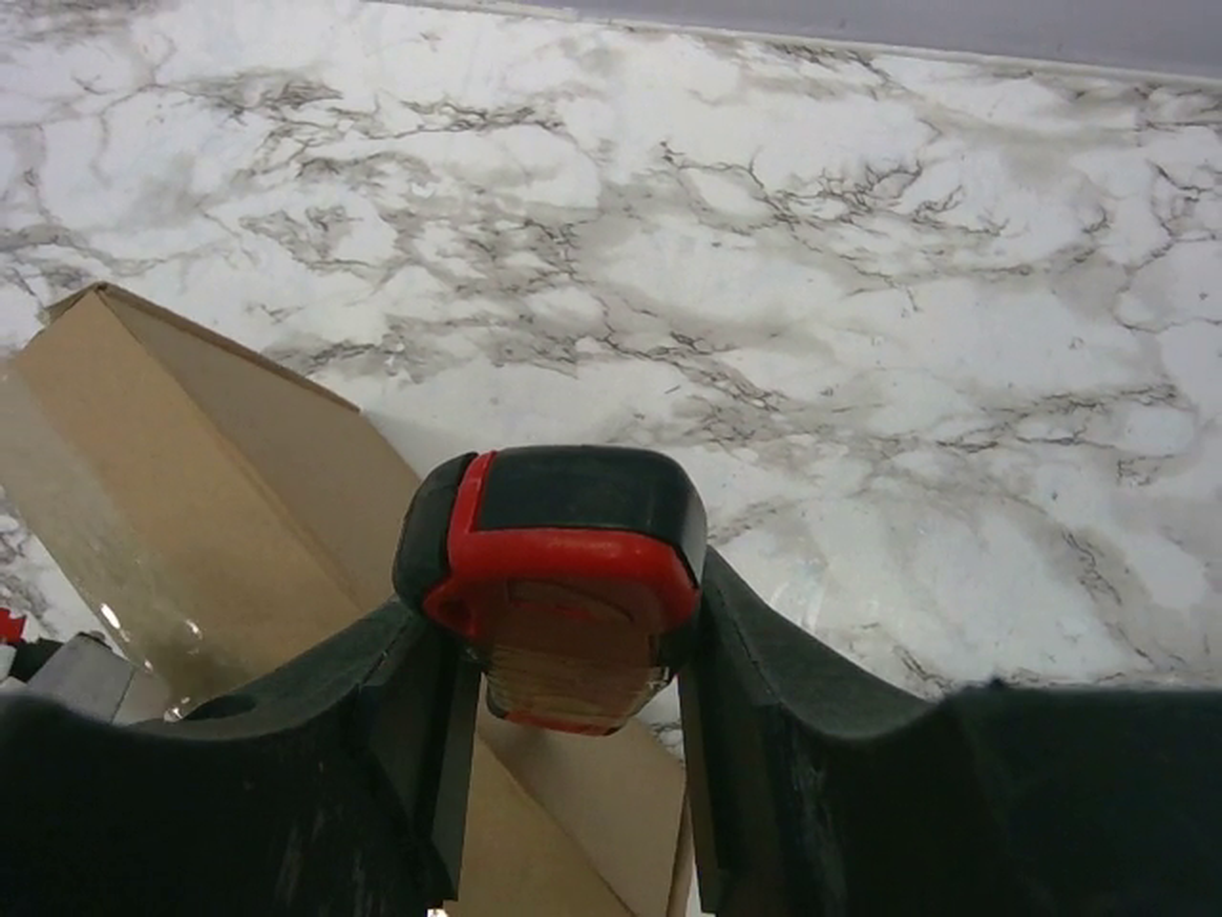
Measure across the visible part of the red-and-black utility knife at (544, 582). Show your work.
Real size ≈ 3.6 cm
Opposite edges: (397, 563), (698, 603)
Size in pixels = √((698 - 397)² + (603 - 563)²) = 304 px
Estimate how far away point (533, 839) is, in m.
0.19
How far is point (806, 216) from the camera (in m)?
0.42
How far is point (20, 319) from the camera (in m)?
0.45
